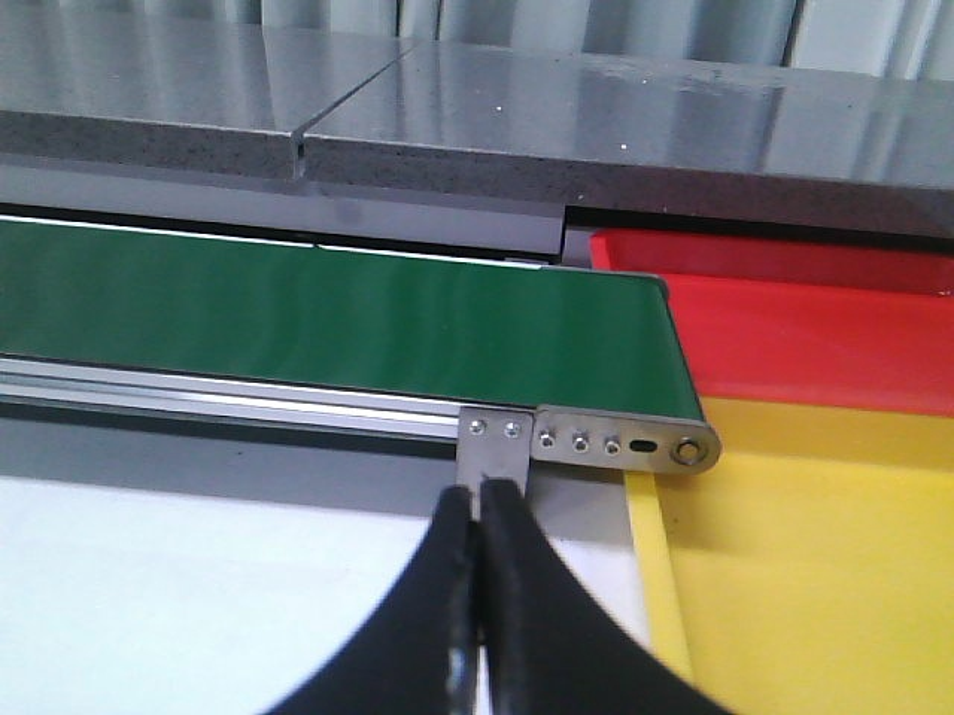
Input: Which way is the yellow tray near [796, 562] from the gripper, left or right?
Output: right
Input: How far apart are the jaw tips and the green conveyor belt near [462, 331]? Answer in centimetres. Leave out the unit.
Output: 26.5
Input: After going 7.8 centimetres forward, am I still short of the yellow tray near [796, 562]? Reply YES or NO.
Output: YES
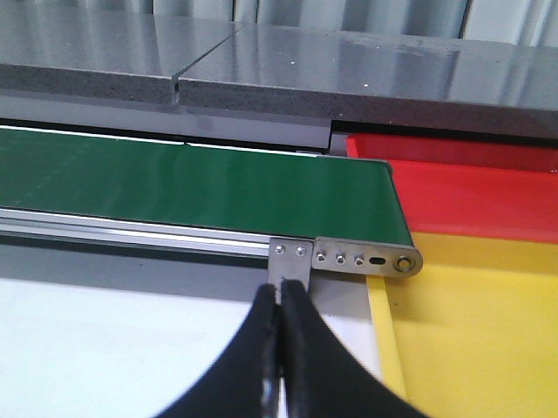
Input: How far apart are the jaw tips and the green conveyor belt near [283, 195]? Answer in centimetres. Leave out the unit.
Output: 26.2
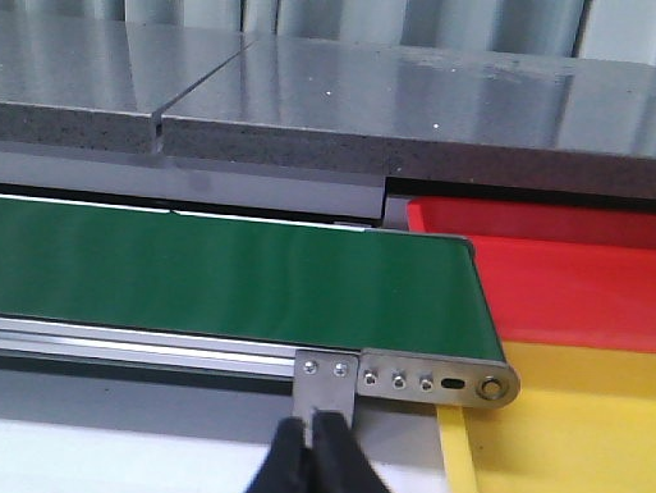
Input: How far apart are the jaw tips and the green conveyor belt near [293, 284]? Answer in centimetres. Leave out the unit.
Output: 26.5
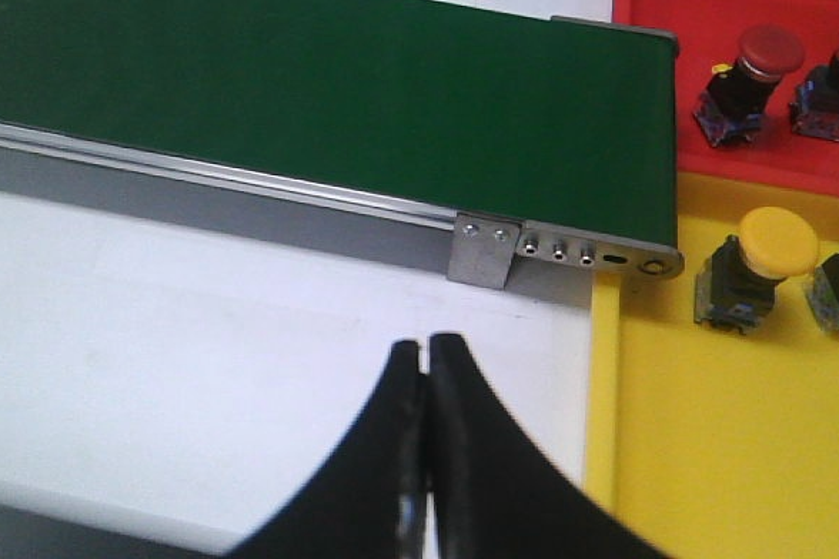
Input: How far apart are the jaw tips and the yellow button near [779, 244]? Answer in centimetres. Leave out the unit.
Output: 27.5
